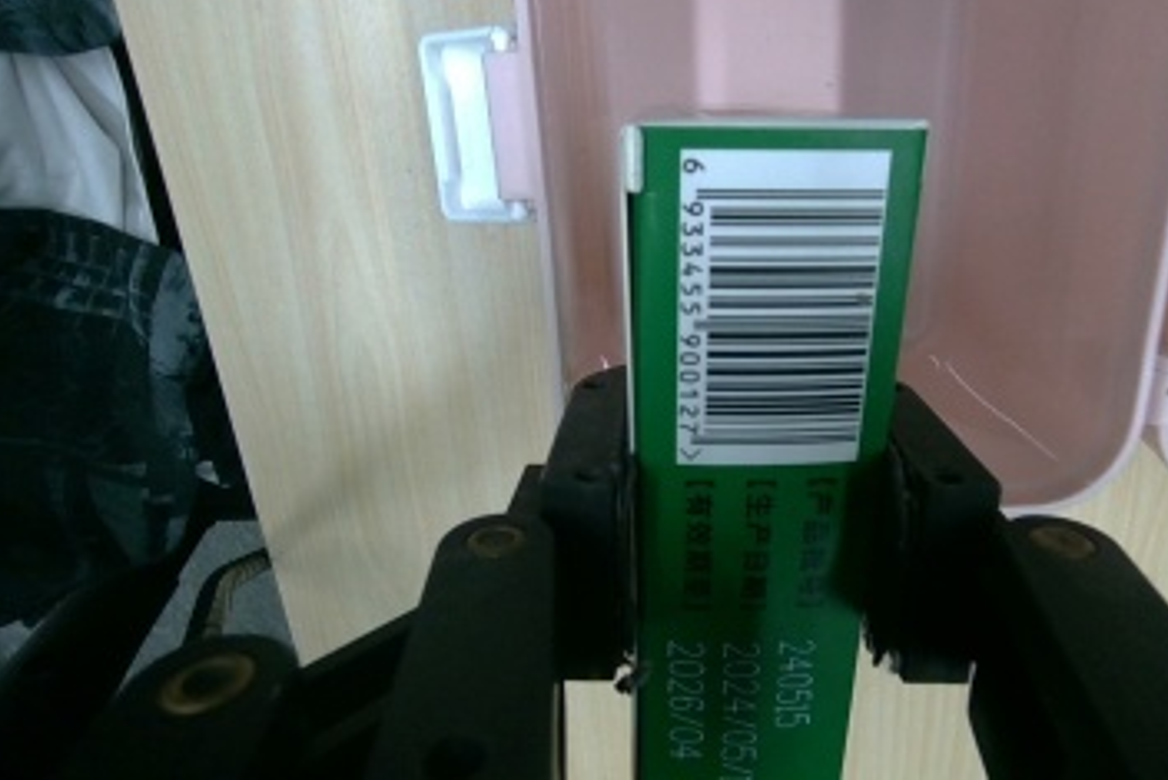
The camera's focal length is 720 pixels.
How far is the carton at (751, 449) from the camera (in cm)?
8.0
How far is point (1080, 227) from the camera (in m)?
0.214
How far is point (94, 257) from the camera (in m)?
0.344
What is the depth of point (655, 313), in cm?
7.3
